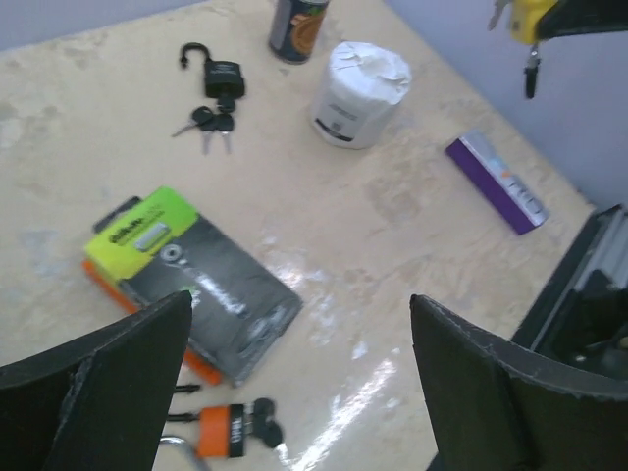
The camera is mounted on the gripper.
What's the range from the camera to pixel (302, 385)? 16.2 in.
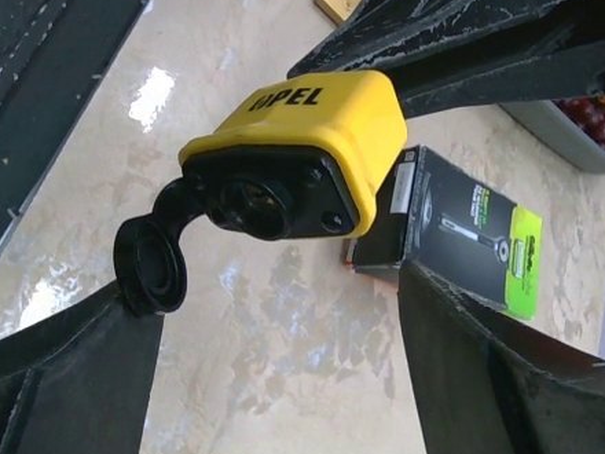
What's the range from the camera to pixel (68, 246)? 12.5 in.
